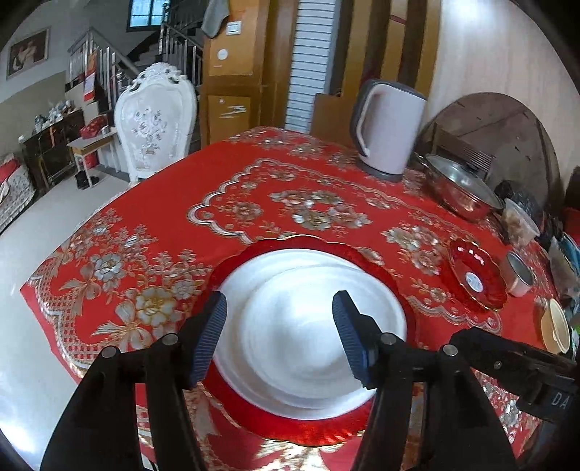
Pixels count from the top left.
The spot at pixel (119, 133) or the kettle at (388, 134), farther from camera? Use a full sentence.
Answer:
Of the two, the spot at pixel (119, 133) and the kettle at (388, 134), the farther is the spot at pixel (119, 133).
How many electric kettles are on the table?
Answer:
There is one electric kettle on the table.
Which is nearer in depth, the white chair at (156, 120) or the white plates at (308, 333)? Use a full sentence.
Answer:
Between the white chair at (156, 120) and the white plates at (308, 333), the one more in the foreground is the white plates.
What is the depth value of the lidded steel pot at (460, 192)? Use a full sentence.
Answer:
The lidded steel pot at (460, 192) is at a depth of 38.6 cm.
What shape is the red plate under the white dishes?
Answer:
Round
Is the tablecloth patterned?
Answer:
Yes, the tablecloth has a pattern on it.
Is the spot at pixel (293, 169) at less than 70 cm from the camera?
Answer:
yep
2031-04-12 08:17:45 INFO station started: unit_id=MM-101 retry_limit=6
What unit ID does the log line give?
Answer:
MM-101
